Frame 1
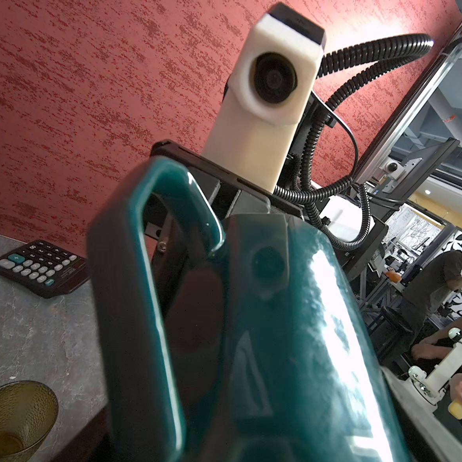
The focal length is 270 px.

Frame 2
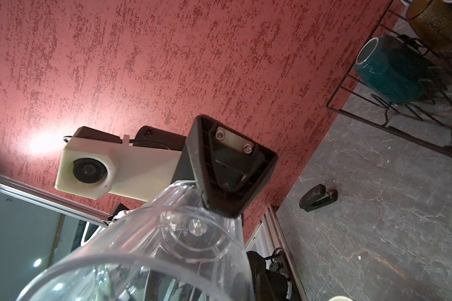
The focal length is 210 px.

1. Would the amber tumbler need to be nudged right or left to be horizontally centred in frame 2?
left
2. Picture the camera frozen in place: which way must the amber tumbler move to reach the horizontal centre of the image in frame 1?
right
